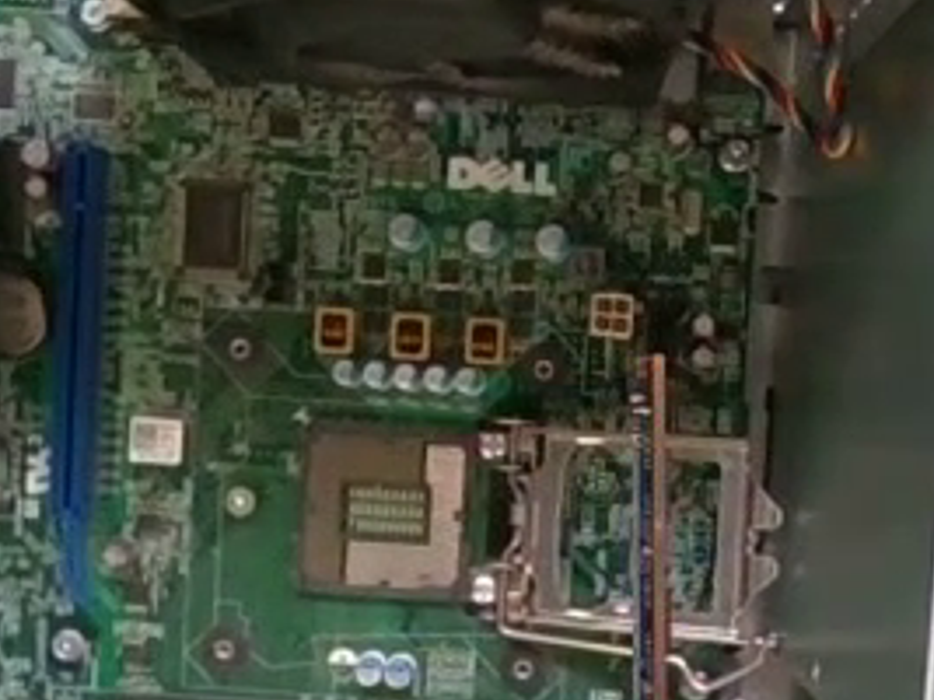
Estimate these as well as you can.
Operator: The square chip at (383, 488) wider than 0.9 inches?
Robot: Yep.
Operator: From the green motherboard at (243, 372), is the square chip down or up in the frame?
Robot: down
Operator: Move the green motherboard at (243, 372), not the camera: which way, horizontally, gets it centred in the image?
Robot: right
